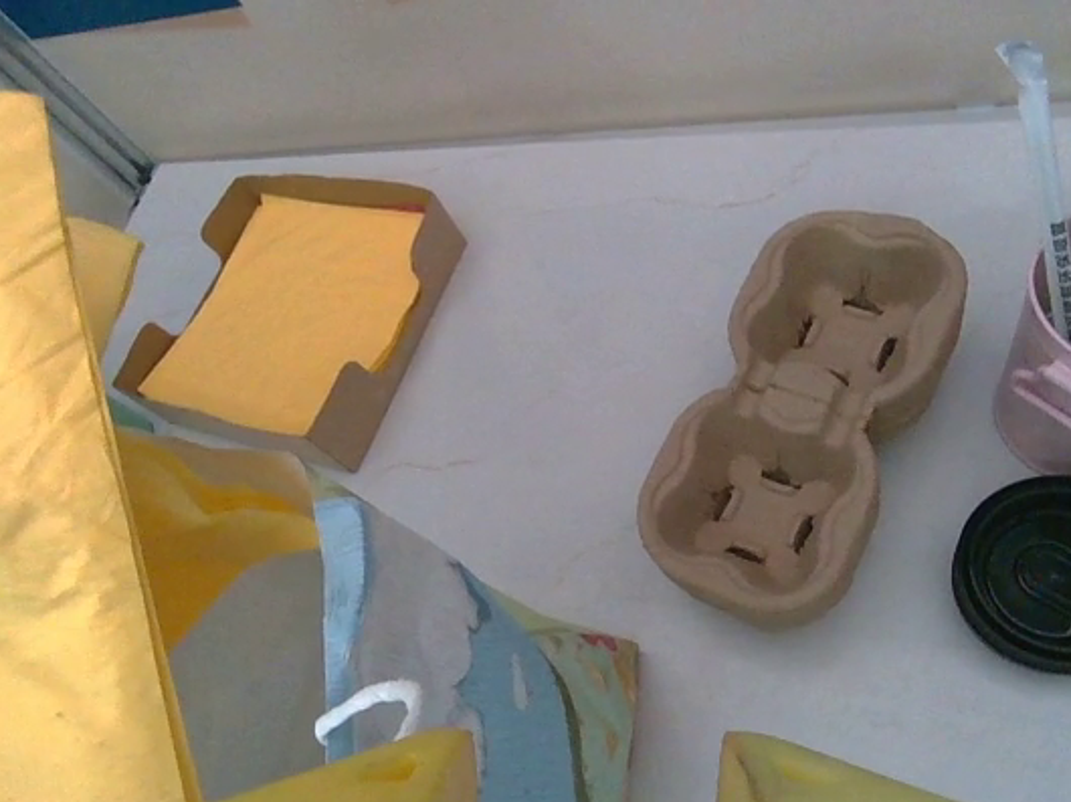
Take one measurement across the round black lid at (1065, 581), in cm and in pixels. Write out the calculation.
Physical span ≈ 9.1 cm
Edge pixels: (1065, 477), (1065, 671)
Apparent span = 671 - 477 = 194 px
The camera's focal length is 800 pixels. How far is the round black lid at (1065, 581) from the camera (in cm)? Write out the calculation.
Depth = focal length * physical span / apparent span = 800 * 9.1 / 194 = 37.5 cm
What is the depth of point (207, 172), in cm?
77.3
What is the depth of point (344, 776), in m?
0.08
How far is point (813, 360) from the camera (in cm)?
43.6
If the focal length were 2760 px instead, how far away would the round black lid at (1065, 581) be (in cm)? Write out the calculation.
Depth = focal length * physical span / apparent span = 2760 * 9.1 / 194 = 129.5 cm
